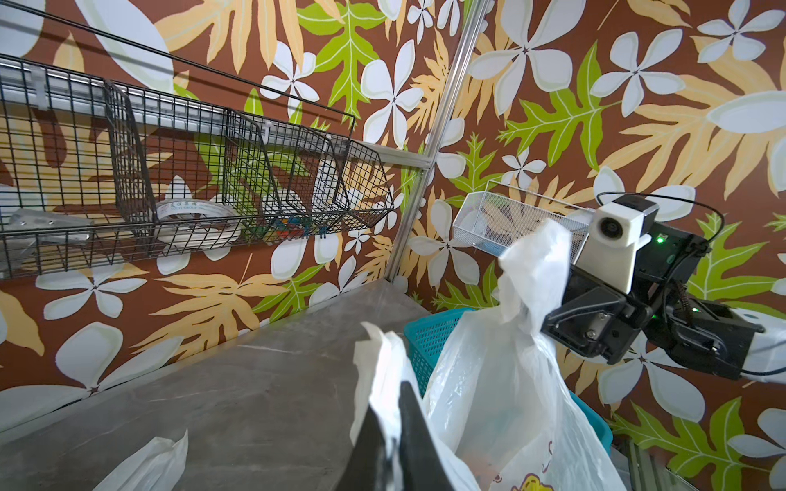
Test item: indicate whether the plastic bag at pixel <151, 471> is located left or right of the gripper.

left

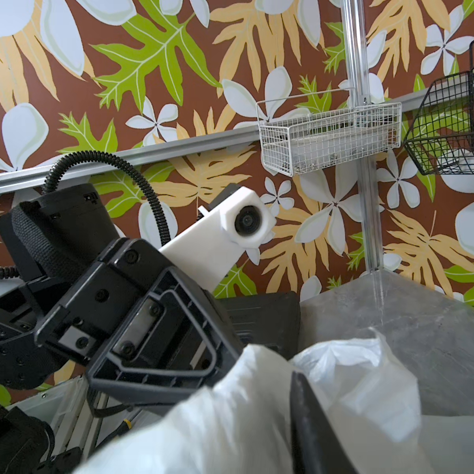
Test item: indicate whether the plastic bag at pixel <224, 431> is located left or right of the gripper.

left

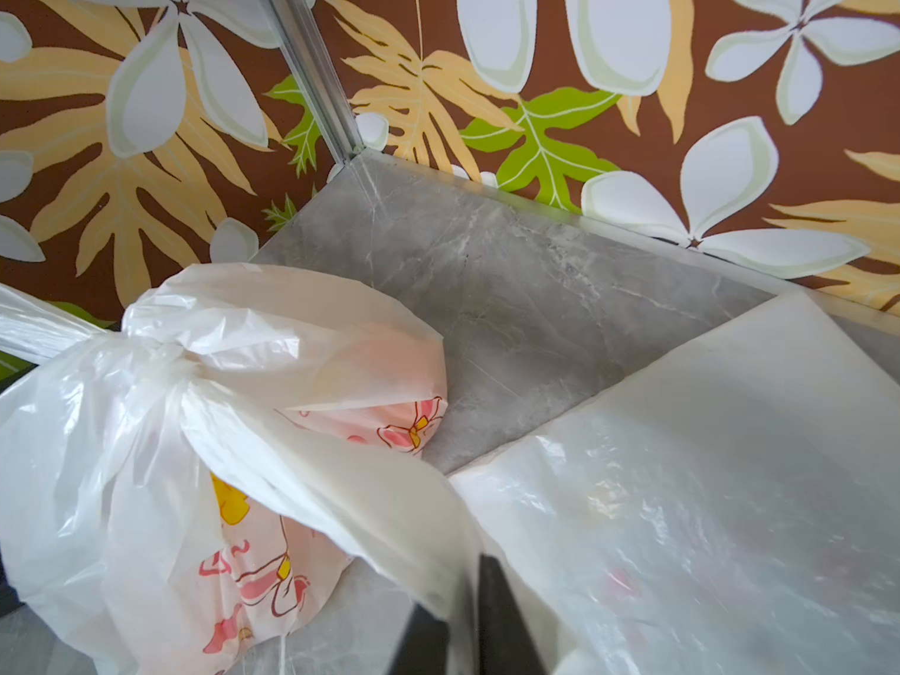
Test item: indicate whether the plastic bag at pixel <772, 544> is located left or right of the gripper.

right

